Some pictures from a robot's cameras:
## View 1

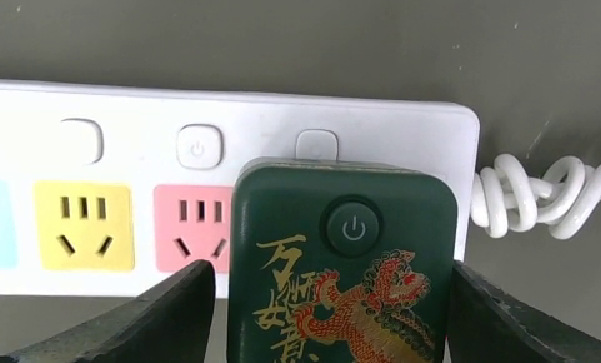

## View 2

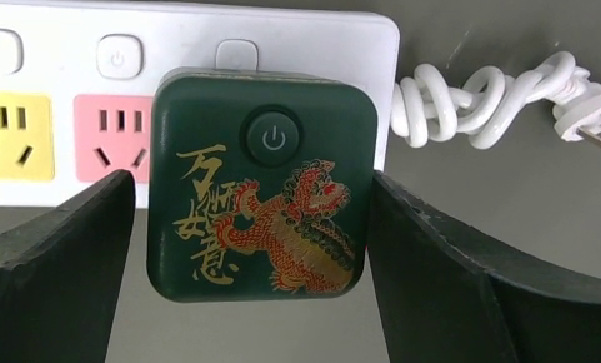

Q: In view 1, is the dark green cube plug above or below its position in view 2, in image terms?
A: Below
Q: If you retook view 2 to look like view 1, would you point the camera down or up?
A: Up
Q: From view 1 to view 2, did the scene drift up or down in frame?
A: Up
